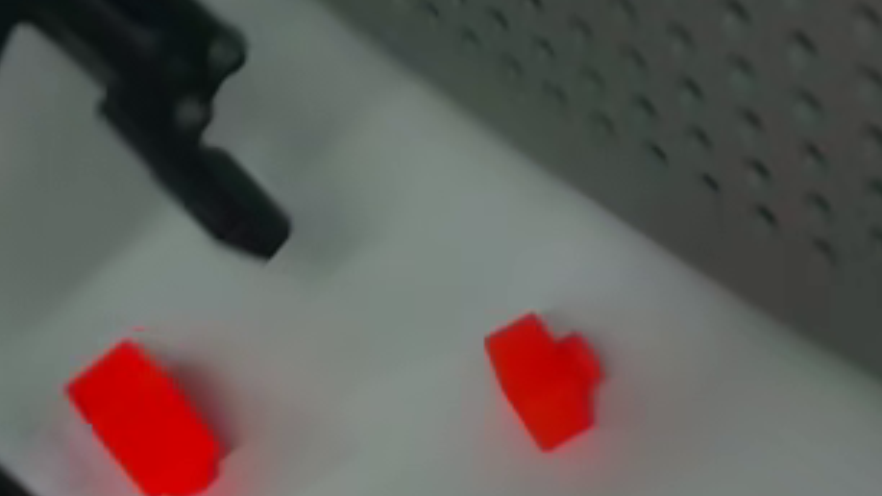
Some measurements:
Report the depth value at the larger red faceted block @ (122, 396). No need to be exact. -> Roughly 31 centimetres.
